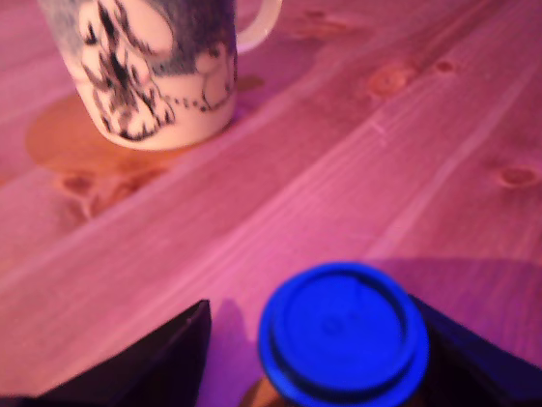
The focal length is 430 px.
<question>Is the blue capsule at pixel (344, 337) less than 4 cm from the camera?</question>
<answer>no</answer>
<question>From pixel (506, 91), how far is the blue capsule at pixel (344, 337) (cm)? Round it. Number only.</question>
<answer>21</answer>
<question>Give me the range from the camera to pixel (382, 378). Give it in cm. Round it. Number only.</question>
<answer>8</answer>
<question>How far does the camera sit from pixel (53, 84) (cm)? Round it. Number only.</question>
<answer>25</answer>
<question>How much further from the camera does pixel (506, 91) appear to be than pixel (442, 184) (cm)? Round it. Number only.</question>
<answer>5</answer>
